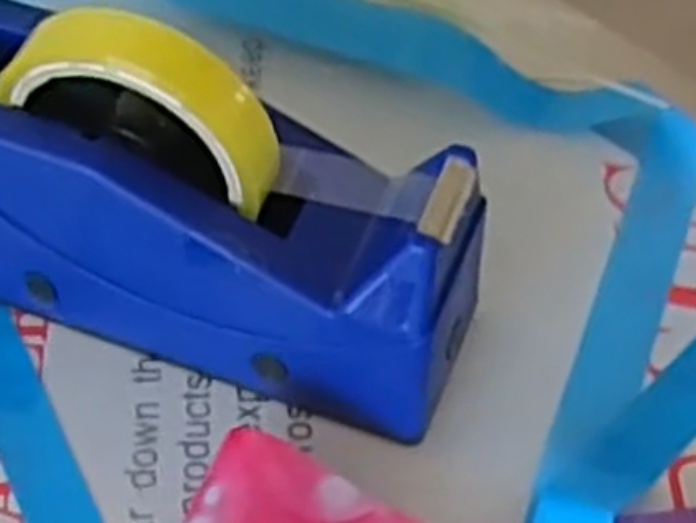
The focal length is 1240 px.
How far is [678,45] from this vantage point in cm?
125.5

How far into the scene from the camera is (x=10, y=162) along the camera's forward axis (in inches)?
16.00

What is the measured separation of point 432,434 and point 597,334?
7.9 centimetres

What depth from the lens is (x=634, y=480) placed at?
433mm

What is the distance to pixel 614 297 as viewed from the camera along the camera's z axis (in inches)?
19.15

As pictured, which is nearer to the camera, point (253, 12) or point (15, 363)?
point (15, 363)

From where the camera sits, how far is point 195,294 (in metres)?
0.419

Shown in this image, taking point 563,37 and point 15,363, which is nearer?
point 15,363

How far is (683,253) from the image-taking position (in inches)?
19.71

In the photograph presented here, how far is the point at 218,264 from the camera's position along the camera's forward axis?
1.317 ft

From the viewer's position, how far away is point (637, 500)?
1.410ft

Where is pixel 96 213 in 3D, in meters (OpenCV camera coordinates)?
(-0.083, -0.016, 0.407)

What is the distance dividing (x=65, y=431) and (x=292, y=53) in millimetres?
210

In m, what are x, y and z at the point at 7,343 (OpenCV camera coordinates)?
(-0.129, 0.031, 0.462)

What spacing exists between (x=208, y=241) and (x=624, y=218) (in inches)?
7.58

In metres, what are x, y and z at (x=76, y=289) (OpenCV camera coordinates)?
(-0.099, 0.010, 0.444)

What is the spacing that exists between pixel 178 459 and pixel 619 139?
0.755 ft

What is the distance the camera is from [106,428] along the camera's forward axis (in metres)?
0.443

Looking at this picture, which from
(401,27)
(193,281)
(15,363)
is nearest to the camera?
(193,281)

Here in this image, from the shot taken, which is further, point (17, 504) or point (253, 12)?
point (253, 12)

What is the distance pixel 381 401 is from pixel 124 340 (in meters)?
0.102

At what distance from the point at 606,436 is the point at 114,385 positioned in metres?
0.179

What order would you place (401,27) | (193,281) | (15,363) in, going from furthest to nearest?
(401,27) → (15,363) → (193,281)
